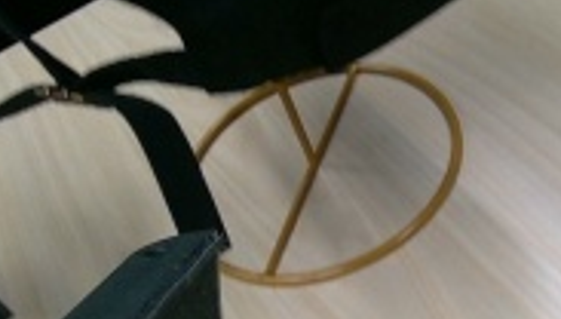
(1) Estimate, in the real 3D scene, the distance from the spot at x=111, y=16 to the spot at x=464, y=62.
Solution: 30.6 cm
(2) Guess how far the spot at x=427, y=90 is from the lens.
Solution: 37.4 cm
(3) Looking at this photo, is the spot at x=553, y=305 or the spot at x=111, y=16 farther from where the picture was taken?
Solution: the spot at x=111, y=16
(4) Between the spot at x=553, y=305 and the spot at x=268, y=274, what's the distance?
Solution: 13.7 cm
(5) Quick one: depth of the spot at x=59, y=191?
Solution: 43.3 cm
